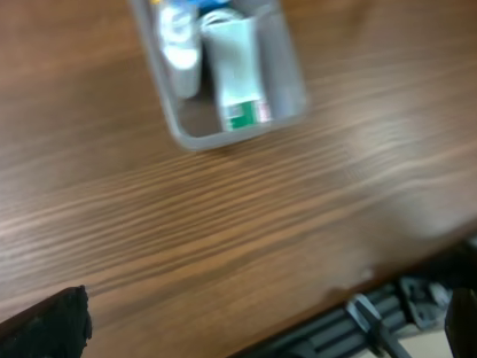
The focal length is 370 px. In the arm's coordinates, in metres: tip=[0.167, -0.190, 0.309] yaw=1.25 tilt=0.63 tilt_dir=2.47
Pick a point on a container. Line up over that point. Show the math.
Container: pixel (192, 115)
Spot straight below the gripper: (196, 242)
Error right in the image ≈ -0.011 m
Error up in the image ≈ 0.143 m
Image right, in the arm's axes = (cos(yaw), sin(yaw)) = (cos(1.25), sin(1.25)) = (0.315, 0.949)
Image up, in the arm's axes = (-sin(yaw), cos(yaw)) = (-0.949, 0.315)
Move = error right × image right + error up × image up = -0.011 × (0.315, 0.949) + 0.143 × (-0.949, 0.315) = (-0.139, 0.035) m
New position = tip + move = (0.167, -0.190) + (-0.139, 0.035) = (0.028, -0.155) m
Distance to move = √((-0.139)² + 0.035²) = 0.143 m
Already lined up (within 0.02 m)? 0.143 ≥ 0.02, so no
